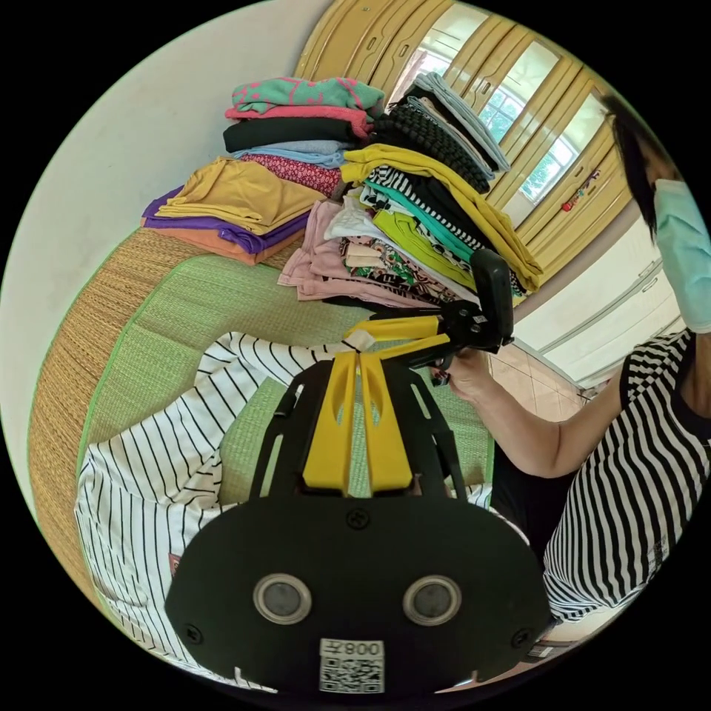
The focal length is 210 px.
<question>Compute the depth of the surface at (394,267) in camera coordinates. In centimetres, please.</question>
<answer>Roughly 40.0 centimetres</answer>
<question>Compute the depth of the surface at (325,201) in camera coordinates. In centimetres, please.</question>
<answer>Roughly 49.0 centimetres</answer>
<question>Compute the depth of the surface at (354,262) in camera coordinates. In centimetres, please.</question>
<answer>Roughly 40.4 centimetres</answer>
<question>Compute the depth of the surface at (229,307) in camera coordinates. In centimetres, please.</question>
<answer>Roughly 36.8 centimetres</answer>
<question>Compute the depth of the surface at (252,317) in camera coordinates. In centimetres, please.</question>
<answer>Roughly 37.7 centimetres</answer>
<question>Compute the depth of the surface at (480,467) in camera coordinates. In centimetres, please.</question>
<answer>Roughly 40.4 centimetres</answer>
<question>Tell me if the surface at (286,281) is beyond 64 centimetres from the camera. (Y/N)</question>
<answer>N</answer>
